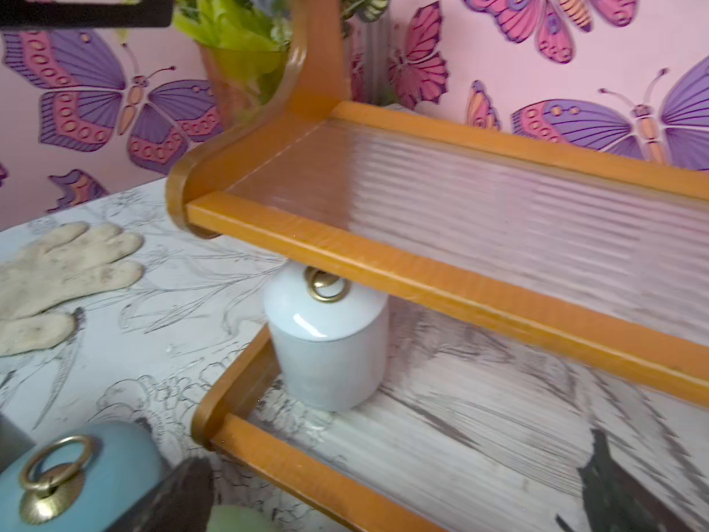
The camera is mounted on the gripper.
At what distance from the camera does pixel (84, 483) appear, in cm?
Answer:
approx. 17.4 centimeters
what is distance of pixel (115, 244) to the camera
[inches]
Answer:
approx. 16.8 inches
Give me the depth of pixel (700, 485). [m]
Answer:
approx. 0.225 meters
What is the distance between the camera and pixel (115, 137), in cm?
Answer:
approx. 55.6 centimeters
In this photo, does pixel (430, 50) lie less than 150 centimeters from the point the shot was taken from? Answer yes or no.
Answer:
yes
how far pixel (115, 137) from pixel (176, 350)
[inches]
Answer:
approx. 14.3 inches
